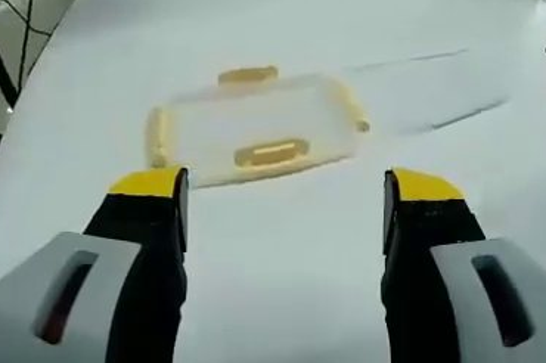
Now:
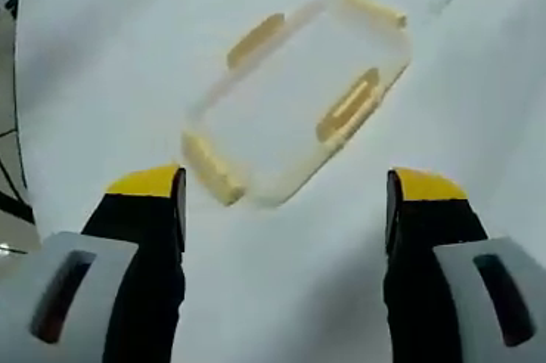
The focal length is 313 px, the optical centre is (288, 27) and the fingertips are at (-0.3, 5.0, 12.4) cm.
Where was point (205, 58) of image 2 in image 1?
[209, 70]
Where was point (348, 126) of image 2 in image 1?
[264, 169]
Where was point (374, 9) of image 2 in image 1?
[348, 104]
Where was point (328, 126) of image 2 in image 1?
[246, 157]
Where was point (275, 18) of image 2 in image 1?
[270, 69]
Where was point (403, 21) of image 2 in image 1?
[365, 127]
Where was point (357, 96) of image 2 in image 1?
[280, 151]
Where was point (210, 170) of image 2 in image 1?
[155, 137]
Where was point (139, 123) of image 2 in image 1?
[135, 84]
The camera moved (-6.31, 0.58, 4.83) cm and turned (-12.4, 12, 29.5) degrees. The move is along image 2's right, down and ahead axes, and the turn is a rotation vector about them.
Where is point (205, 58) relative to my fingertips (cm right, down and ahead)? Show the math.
Same point in image 1: (209, 70)
Lens distortion: small
Corrected for the turn = (209, 70) rotated by (12.4, -12, -29.5) degrees = (156, 57)
Shift in x = 156 − 205 = -49 px
Pixels from centre = 156 − 288 = -132 px
Depth = (focal length × move right − pixels from centre × move ahead) / shift = (313 × (-6.31) − (-132) × 4.83) / (-49) = (-1975.03 − (-637.56)) / (-49) = -1337.47 / (-49) = 27.3 cm
Right of the camera ≈ -7.4 cm
Down from the camera ≈ 2.8 cm
Offset = (right, down, depth) − fingertips = (-7.4, 2.8, 27.3) − (-0.3, 5.0, 12.4) = (-7.1, -2.2, 14.9) cm
Between the fingers? no
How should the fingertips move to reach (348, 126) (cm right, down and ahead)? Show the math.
Same point in image 1: (264, 169)
Lens distortion: significant, but it mostly cancels in the depth
Corrected for the turn = (264, 169) rotated by (12.4, -12, -29.5) degrees = (257, 107)
Shift in x = 257 − 348 = -91 px
Pixels from centre = 257 − 288 = -31 px
Depth = (focal length × move right − pixels from centre × move ahead) / shift = (313 × (-6.31) − (-31) × 4.83) / (-91) = (-1975.03 − (-149.73)) / (-91) = -1825.3 / (-91) = 20.1 cm
Right of the camera ≈ 4.1 cm
Down from the camera ≈ 6.6 cm
Offset = (right, down, depth) − fingertips = (4.1, 6.6, 20.1) − (-0.3, 5.0, 12.4) = (4.4, 1.6, 7.7) cm
Between the fingers? no
